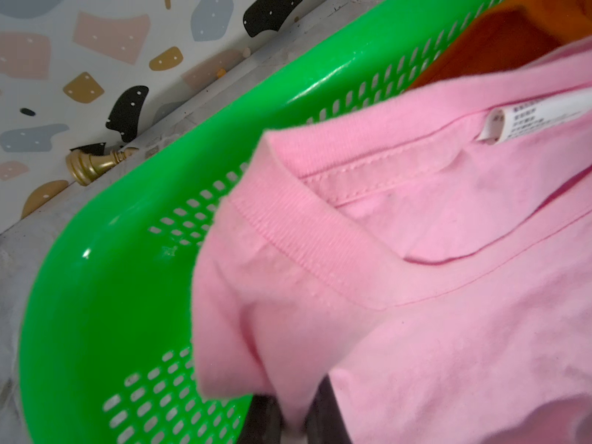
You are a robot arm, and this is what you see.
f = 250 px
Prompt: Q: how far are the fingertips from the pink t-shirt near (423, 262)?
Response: approximately 68 millimeters

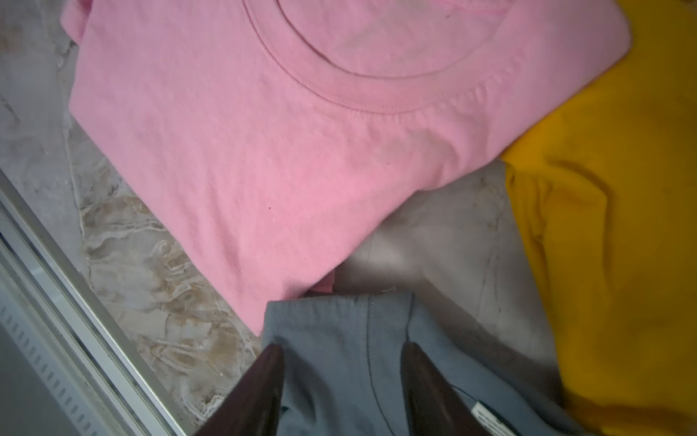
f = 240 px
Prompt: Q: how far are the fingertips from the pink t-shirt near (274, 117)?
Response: approximately 128 millimeters

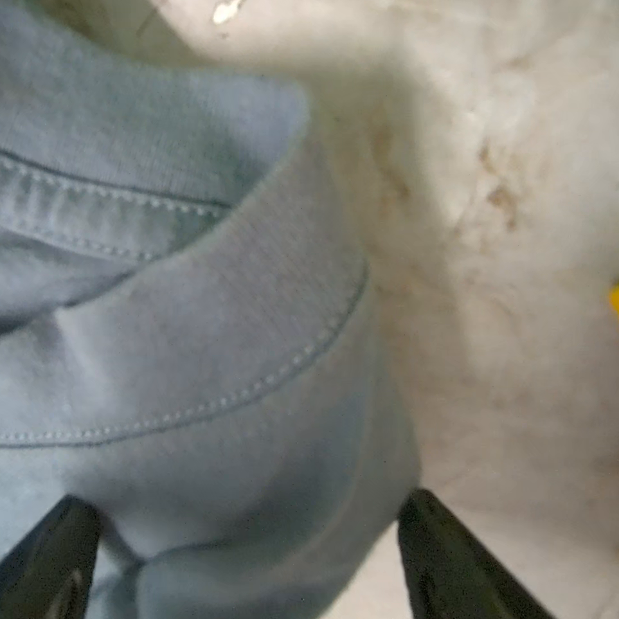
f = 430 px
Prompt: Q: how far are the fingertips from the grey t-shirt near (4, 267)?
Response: approximately 70 millimeters

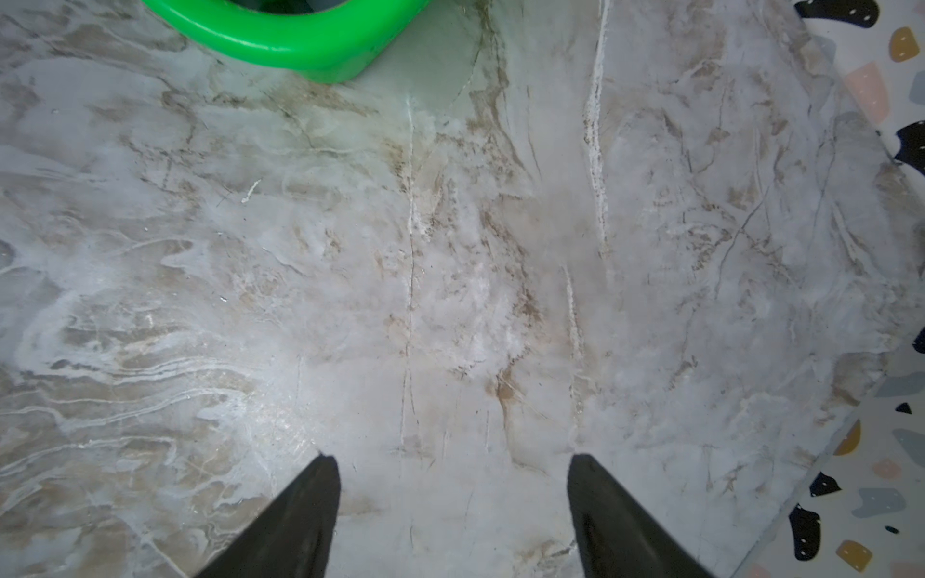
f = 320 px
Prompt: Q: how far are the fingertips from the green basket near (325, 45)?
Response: approximately 149 millimeters

